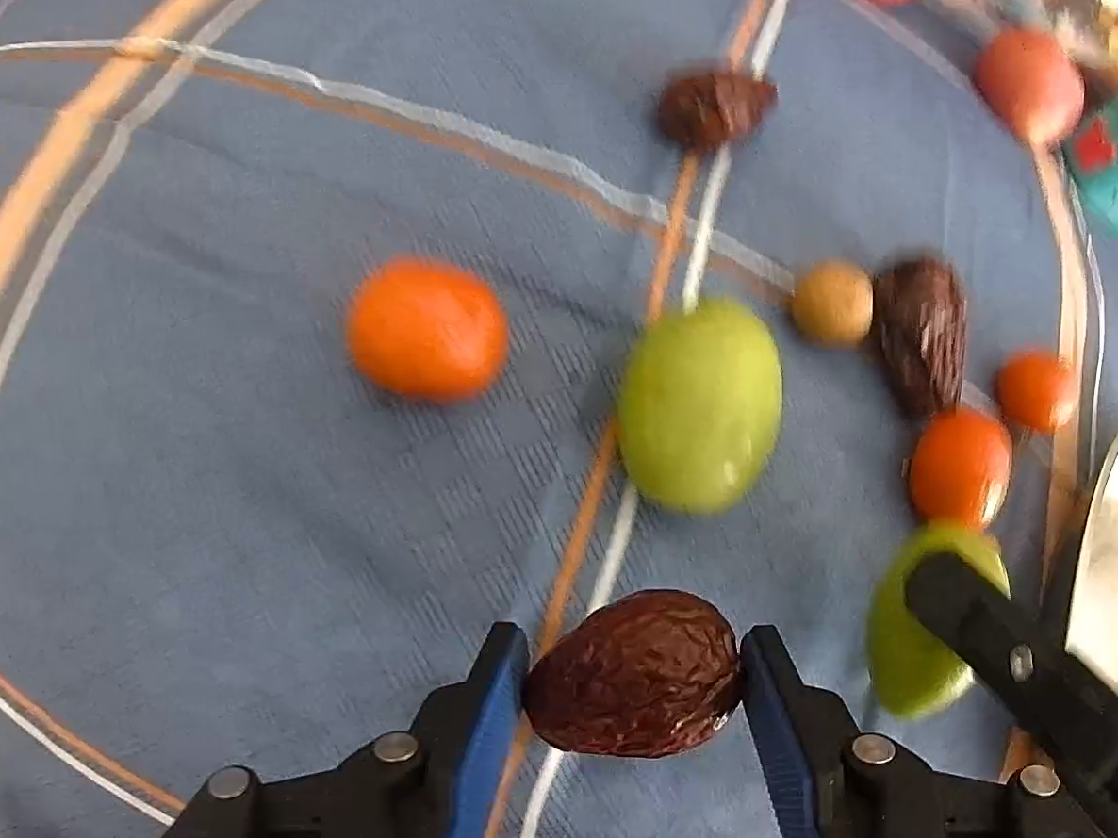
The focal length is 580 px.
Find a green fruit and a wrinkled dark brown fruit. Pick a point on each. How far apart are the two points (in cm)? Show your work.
Green fruit: pixel (702, 386), depth ≈ 13.5 cm
Wrinkled dark brown fruit: pixel (645, 679), depth ≈ 10.2 cm
Difference across the image ≈ 6.1 cm
Depth difference = 13.5 - 10.2 = 3.3 cm
Straight-line distance = √(difference across the image² + depth difference²) = √(6.1² + 3.3²) = 6.9 cm
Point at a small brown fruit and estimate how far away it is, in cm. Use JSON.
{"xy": [833, 296], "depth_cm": 16.9}
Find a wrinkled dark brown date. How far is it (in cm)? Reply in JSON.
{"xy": [702, 108], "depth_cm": 16.1}
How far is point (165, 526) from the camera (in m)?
0.111
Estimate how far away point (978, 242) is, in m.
0.210
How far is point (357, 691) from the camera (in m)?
0.122
